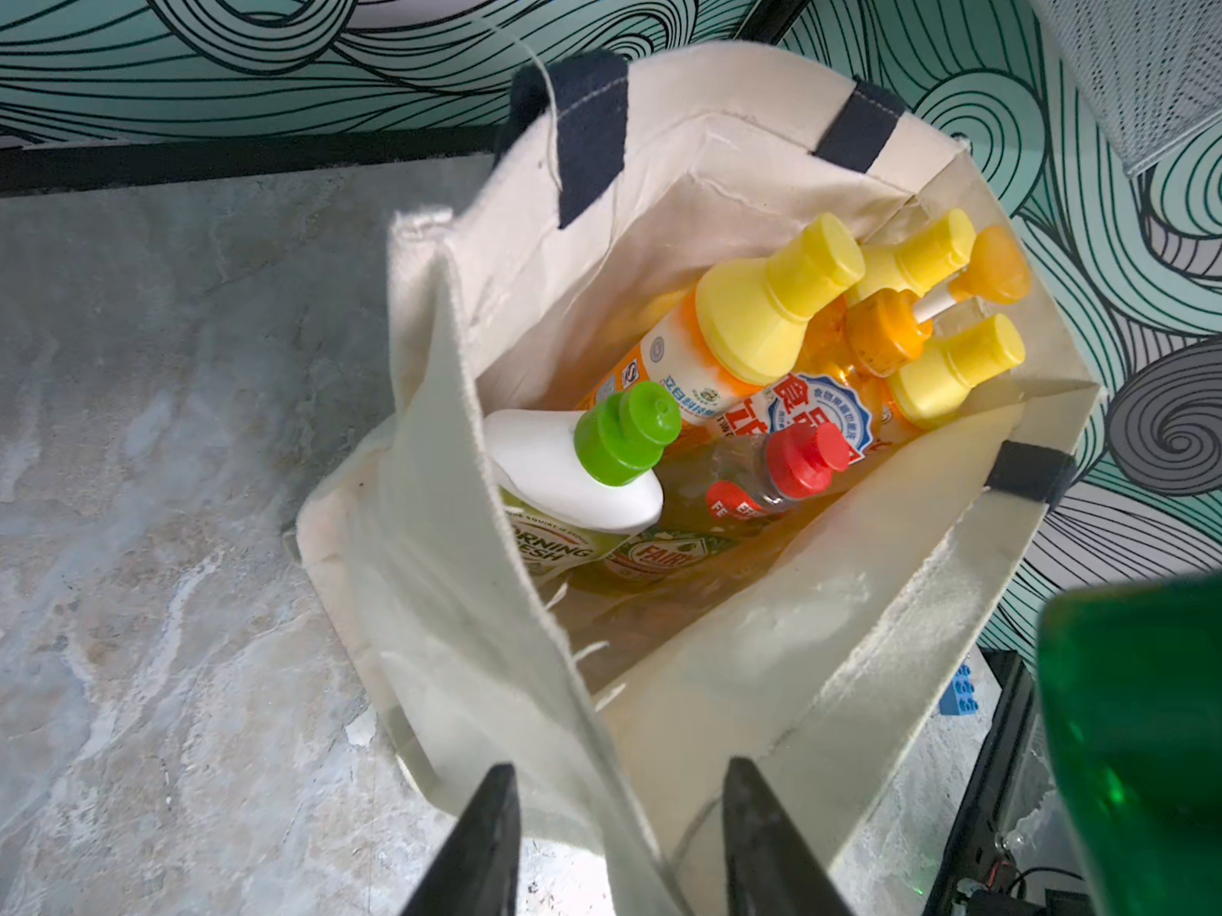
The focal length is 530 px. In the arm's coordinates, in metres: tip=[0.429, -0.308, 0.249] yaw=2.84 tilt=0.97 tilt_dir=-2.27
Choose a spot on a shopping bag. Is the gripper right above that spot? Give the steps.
Shopping bag: at (815, 618)
Spot straight below the gripper: (404, 736)
Offset right in the image: about 0.104 m
Offset up in the image: about 0.040 m
Image right, in the arm's axes = (cos(yaw), sin(yaw)) = (cos(2.84), sin(2.84)) = (-0.955, 0.297)
Image up, in the arm's axes = (-sin(yaw), cos(yaw)) = (-0.297, -0.955)
Move = offset right * image right + offset up * image up = 0.104 * (-0.955, 0.297) + 0.040 * (-0.297, -0.955) = (-0.111, -0.007) m
New position = tip + move = (0.429, -0.308) + (-0.111, -0.007) = (0.318, -0.315) m
Distance to move = sqrt((-0.111)^2 + (-0.007)^2) = 0.111 m
Lined up (within 0.02 m)? 0.111 >= 0.02, so no
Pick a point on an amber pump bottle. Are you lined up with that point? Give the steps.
Amber pump bottle: at (822, 407)
Spot straight below the gripper: (404, 736)
Offset right in the image: about 0.136 m
Offset up in the image: about 0.135 m
Image right, in the arm's axes = (cos(yaw), sin(yaw)) = (cos(2.84), sin(2.84)) = (-0.955, 0.297)
Image up, in the arm's axes = (-sin(yaw), cos(yaw)) = (-0.297, -0.955)
Move = offset right * image right + offset up * image up = 0.136 * (-0.955, 0.297) + 0.135 * (-0.297, -0.955) = (-0.170, -0.089) m
New position = tip + move = (0.429, -0.308) + (-0.170, -0.089) = (0.259, -0.397) m
Distance to move = sqrt((-0.170)^2 + (-0.089)^2) = 0.192 m
Lined up (within 0.02 m)? 0.192 >= 0.02, so no
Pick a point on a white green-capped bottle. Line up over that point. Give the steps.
White green-capped bottle: at (569, 480)
Spot straight below the gripper: (404, 736)
Offset right in the image: about 0.030 m
Offset up in the image: about 0.094 m
Image right, in the arm's axes = (cos(yaw), sin(yaw)) = (cos(2.84), sin(2.84)) = (-0.955, 0.297)
Image up, in the arm's axes = (-sin(yaw), cos(yaw)) = (-0.297, -0.955)
Move = offset right * image right + offset up * image up = 0.030 * (-0.955, 0.297) + 0.094 * (-0.297, -0.955) = (-0.057, -0.081) m
New position = tip + move = (0.429, -0.308) + (-0.057, -0.081) = (0.372, -0.389) m
Distance to move = sqrt((-0.057)^2 + (-0.081)^2) = 0.099 m
Already lined up (within 0.02 m)? 0.099 >= 0.02, so no
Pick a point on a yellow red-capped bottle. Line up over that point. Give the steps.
Yellow red-capped bottle: at (774, 480)
Spot straight below the gripper: (404, 736)
Offset right in the image: about 0.114 m
Offset up in the image: about 0.099 m
Image right, in the arm's axes = (cos(yaw), sin(yaw)) = (cos(2.84), sin(2.84)) = (-0.955, 0.297)
Image up, in the arm's axes = (-sin(yaw), cos(yaw)) = (-0.297, -0.955)
Move = offset right * image right + offset up * image up = 0.114 * (-0.955, 0.297) + 0.099 * (-0.297, -0.955) = (-0.138, -0.061) m
New position = tip + move = (0.429, -0.308) + (-0.138, -0.061) = (0.291, -0.369) m
Distance to move = sqrt((-0.138)^2 + (-0.061)^2) = 0.151 m
Already lined up (within 0.02 m)? 0.151 >= 0.02, so no
